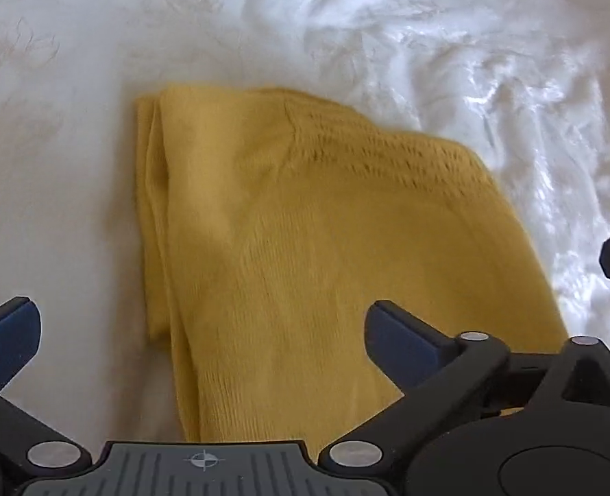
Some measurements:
<question>From this vantage point, how far off is the point at (x=237, y=265), in cm?</question>
<answer>Roughly 19.6 cm.</answer>
<question>Point to a mustard-yellow knitted garment, then give the depth in cm.</question>
<answer>(x=319, y=237), 22.5 cm</answer>
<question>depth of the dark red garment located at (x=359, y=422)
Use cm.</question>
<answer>Dark red garment not visible.</answer>
<question>Is it the case that the point at (x=299, y=304) is closer to the camera than the point at (x=514, y=385)?</question>
<answer>No.</answer>
